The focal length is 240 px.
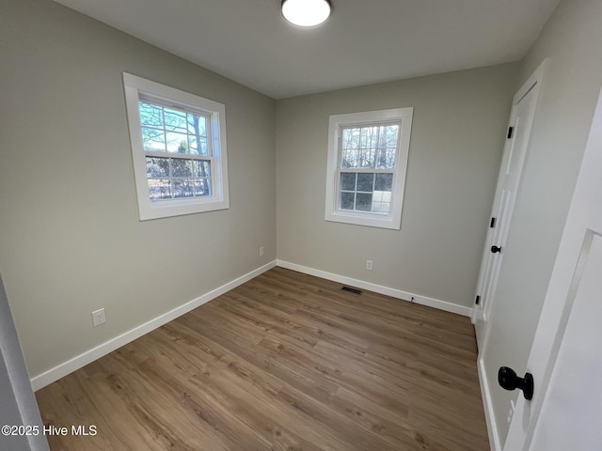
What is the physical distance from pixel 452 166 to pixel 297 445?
2.60 metres

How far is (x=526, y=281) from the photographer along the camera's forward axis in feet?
3.98

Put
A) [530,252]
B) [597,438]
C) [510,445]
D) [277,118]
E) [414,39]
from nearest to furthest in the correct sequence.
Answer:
[597,438]
[510,445]
[530,252]
[414,39]
[277,118]

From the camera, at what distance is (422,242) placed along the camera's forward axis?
2674 mm

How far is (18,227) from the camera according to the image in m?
1.47

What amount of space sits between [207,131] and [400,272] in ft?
8.86

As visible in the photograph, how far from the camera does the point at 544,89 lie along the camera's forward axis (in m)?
1.35

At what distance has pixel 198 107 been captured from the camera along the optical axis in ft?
7.77

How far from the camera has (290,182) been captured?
3.44 m

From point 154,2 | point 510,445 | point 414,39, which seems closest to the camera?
point 510,445

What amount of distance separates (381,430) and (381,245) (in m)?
1.86

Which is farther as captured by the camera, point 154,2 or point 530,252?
point 154,2

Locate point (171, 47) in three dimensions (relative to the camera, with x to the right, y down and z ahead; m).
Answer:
(-1.07, -1.48, 2.00)

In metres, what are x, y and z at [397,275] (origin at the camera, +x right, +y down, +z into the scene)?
(1.15, 0.60, 2.87)

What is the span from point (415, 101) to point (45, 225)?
325 cm

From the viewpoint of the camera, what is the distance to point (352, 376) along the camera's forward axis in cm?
179

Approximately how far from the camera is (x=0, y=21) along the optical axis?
4.29 feet

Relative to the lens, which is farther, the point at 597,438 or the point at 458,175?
the point at 458,175

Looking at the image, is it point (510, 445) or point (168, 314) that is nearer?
point (510, 445)

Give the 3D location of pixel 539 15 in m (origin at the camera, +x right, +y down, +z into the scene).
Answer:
(1.45, -1.28, 1.47)

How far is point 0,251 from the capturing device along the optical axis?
4.66 feet

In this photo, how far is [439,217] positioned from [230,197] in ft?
7.66

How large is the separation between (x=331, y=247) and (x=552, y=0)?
2675 millimetres
